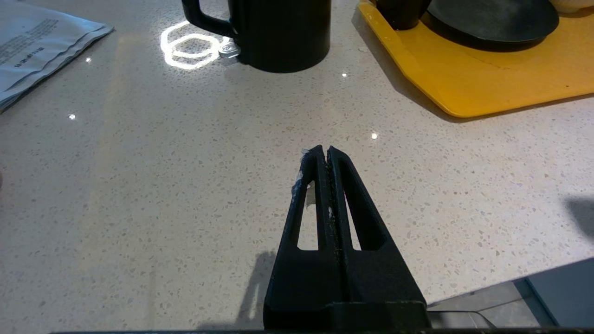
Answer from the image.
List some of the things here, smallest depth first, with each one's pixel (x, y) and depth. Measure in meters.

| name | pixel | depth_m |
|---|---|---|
| black mug | [272, 35] | 0.372 |
| yellow tray | [464, 81] | 0.404 |
| white plastic packet | [35, 41] | 0.440 |

